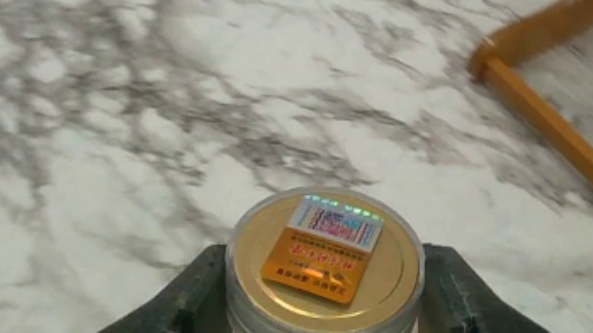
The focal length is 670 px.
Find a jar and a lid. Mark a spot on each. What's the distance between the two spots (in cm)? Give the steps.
Jar: pixel (325, 262), depth ≈ 12.8 cm
Lid: pixel (301, 325), depth ≈ 11.9 cm
Difference across the image ≈ 1.1 cm
Depth difference = 12.8 - 11.9 = 0.9 cm
Distance = √(difference across the image² + depth difference²) = √(1.1² + 0.9²) = 1.4 cm
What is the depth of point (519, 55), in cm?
48.6
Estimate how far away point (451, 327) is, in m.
0.102
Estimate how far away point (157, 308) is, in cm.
10.5
